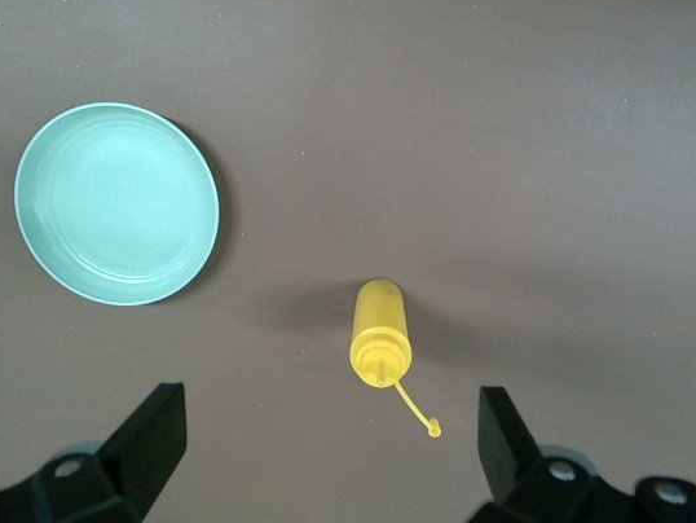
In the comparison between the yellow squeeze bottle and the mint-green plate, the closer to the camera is the yellow squeeze bottle.
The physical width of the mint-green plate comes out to 199 mm.
